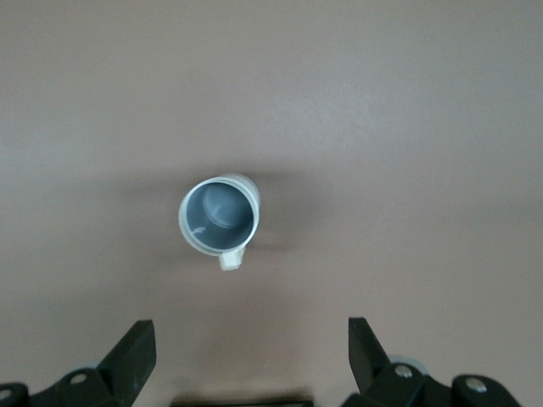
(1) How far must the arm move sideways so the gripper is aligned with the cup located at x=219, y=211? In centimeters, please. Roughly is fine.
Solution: left by 6 cm
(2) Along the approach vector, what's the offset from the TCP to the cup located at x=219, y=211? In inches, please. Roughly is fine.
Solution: 11 in
